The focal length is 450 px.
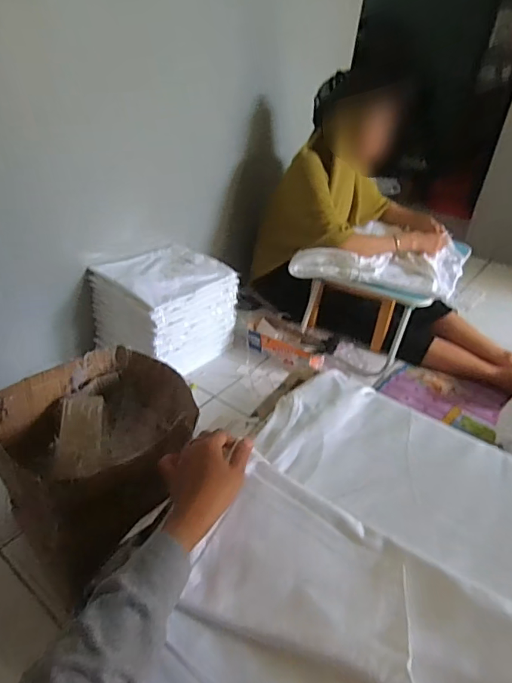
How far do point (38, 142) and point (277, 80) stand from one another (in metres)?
0.889

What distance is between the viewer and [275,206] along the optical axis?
152.4cm

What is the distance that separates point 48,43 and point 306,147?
77.2 cm

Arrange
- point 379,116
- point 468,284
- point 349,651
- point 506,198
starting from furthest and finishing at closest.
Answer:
point 506,198 > point 468,284 > point 379,116 > point 349,651

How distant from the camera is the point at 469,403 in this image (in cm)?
131.8

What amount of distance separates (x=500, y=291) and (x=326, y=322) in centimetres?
78.0

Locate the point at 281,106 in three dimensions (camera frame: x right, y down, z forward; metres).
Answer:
(0.085, -0.838, 1.617)

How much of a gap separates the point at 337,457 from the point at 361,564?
0.134m

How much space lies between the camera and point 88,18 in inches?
42.13

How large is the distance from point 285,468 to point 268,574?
0.129 metres

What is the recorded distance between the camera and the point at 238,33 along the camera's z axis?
139.4 cm

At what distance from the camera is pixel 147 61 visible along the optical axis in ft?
4.041

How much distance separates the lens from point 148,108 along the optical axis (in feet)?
4.184

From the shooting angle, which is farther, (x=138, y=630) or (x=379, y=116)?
(x=379, y=116)

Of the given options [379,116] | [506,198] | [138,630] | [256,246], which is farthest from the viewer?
[506,198]

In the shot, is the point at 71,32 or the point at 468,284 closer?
the point at 71,32

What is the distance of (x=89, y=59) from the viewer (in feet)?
3.616

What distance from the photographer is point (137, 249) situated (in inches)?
52.20

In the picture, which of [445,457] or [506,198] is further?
[506,198]

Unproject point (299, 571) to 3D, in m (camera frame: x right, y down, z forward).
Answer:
(0.042, 0.232, 0.471)

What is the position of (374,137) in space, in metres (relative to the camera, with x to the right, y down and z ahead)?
(0.372, -0.647, 1.468)

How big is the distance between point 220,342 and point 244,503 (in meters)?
0.914

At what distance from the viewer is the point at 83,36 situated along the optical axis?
3.528 ft
